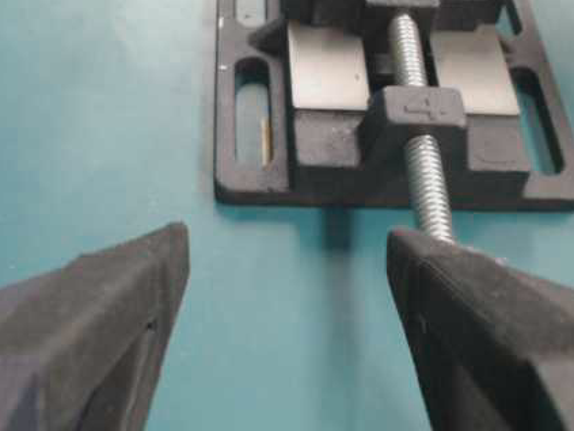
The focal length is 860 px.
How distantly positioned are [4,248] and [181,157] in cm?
8.6

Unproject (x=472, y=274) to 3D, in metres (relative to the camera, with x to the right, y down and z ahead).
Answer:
(0.027, 0.009, 0.126)

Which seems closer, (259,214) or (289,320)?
(289,320)

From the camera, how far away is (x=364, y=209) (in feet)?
1.22

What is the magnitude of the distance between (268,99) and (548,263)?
0.486 ft

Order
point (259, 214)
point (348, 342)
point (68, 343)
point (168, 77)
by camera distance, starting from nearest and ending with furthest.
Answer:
point (68, 343)
point (348, 342)
point (259, 214)
point (168, 77)

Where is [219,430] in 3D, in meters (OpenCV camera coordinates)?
(-0.024, 0.076, 0.304)

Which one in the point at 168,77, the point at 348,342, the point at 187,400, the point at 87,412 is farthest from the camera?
the point at 168,77

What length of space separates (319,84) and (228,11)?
0.281 feet

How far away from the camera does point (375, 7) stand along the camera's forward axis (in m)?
0.39

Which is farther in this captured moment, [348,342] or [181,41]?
[181,41]

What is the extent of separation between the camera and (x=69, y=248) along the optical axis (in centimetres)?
34.6

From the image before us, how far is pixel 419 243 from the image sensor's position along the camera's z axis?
0.478 feet

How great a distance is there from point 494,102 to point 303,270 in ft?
0.38

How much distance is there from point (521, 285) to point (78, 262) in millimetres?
66

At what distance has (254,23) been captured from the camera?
44.4 cm

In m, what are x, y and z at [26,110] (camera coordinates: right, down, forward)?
(-0.119, -0.048, 0.392)

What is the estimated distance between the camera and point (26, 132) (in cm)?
38.3

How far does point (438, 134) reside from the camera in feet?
1.11

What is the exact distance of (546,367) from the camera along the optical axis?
0.300ft

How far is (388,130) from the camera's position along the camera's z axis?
33.6 cm

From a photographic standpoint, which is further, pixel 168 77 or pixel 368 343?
pixel 168 77

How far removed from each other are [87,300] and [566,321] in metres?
0.06
